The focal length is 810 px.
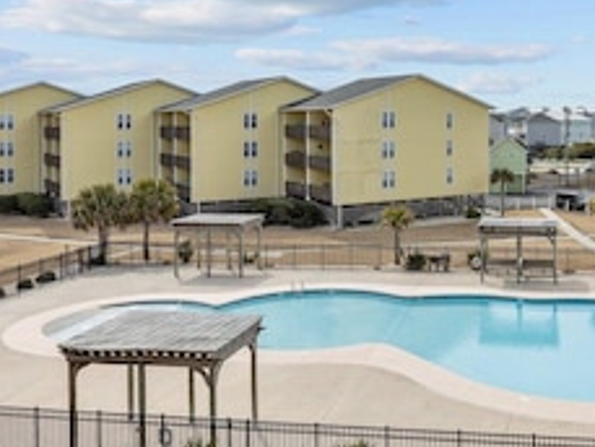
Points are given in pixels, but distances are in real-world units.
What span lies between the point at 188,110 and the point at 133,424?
4509 cm

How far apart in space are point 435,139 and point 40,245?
28.5m

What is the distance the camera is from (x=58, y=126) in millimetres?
72280

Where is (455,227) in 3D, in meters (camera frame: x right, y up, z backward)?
(11.33, -0.25, -56.38)

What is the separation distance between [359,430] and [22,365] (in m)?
13.1

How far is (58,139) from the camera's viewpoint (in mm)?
72650

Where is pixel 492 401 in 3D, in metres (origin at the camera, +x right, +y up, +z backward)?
(5.20, -4.67, -21.26)

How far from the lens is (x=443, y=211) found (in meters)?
63.4

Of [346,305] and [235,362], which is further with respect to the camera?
[346,305]

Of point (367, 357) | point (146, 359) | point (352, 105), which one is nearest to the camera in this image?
point (146, 359)

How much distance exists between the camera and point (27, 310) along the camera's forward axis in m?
34.5

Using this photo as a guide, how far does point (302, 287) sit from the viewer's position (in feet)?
122

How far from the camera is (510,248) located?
47083 mm

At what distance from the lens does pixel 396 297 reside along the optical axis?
35444mm

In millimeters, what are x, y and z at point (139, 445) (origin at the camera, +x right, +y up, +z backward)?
(-3219, -4697, -18883)

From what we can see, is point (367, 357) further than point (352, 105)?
No

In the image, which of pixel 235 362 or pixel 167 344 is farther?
pixel 235 362

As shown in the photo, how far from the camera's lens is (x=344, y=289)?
36.7 meters

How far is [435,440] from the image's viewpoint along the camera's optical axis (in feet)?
57.3

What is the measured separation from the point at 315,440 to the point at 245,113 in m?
48.7

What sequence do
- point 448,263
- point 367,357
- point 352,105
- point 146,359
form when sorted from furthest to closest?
point 352,105 > point 448,263 > point 367,357 > point 146,359

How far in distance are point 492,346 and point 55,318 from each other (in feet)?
53.3

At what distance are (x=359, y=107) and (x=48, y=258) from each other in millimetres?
24040
